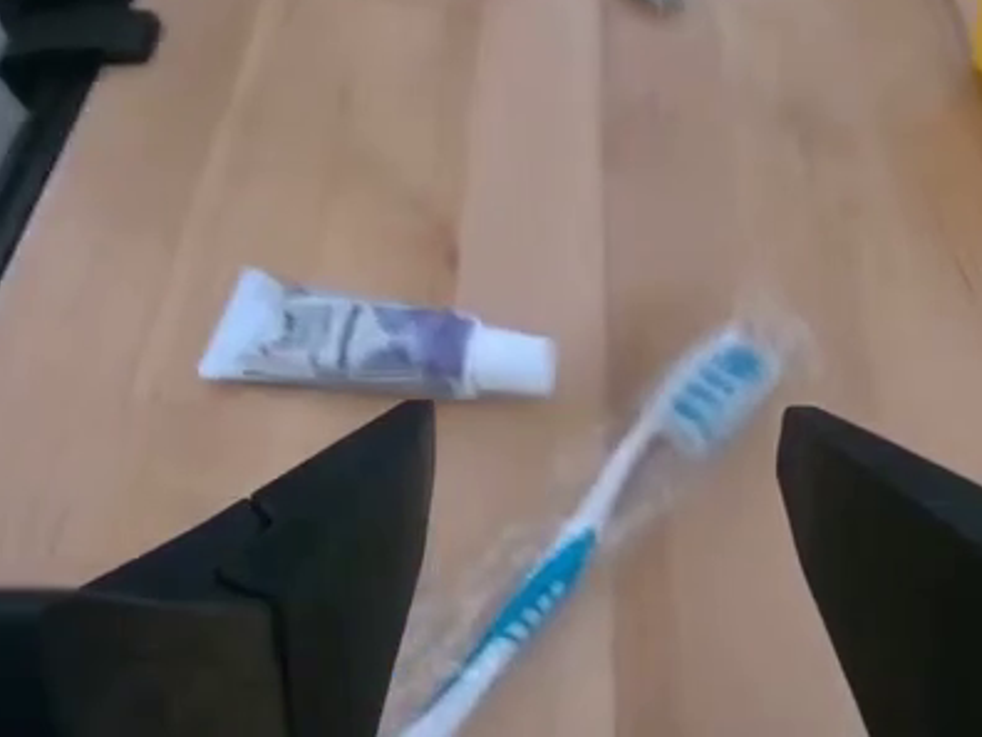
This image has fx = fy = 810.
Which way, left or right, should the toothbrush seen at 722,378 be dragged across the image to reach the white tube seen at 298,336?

left

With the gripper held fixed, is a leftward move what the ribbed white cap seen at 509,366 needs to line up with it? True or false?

false

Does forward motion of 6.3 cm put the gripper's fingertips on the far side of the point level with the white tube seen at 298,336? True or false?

false

